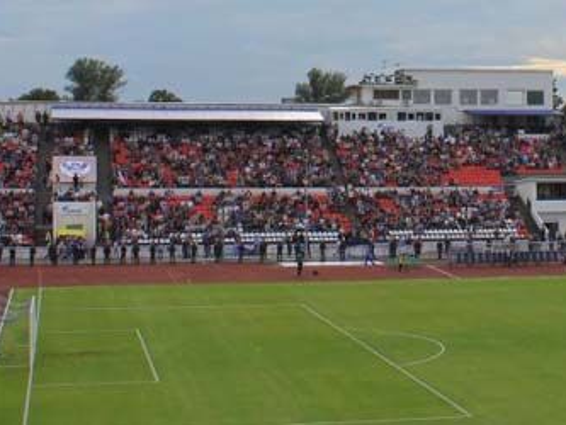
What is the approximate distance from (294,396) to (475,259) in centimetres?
3134

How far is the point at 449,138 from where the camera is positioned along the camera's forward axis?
76.1m

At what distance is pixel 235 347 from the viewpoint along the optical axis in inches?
1096

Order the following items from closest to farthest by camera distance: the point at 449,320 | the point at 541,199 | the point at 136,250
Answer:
the point at 449,320 < the point at 136,250 < the point at 541,199

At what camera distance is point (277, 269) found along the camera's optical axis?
51138mm

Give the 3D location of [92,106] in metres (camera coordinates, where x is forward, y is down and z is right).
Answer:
(76.80, -6.36, -11.28)

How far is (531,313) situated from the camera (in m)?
33.7

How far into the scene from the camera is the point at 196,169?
226 feet

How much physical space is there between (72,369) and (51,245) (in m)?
29.8

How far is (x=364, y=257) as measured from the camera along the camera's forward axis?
54950mm

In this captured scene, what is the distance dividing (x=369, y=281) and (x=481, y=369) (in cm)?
2191

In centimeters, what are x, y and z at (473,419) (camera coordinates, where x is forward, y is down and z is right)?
(1918, 320, 294)

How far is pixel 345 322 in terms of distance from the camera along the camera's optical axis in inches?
1276

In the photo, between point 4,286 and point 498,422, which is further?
point 4,286

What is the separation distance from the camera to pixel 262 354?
26.7m

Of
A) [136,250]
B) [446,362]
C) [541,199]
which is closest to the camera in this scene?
[446,362]

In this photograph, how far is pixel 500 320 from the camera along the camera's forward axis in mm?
32190

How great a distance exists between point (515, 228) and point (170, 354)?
127 feet

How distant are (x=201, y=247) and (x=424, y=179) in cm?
1678

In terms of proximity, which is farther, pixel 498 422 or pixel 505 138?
pixel 505 138

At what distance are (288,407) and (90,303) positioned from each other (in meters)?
19.1

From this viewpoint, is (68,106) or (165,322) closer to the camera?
(165,322)

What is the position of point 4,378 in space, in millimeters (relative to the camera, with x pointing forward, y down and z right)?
(24173, 3099, -5164)
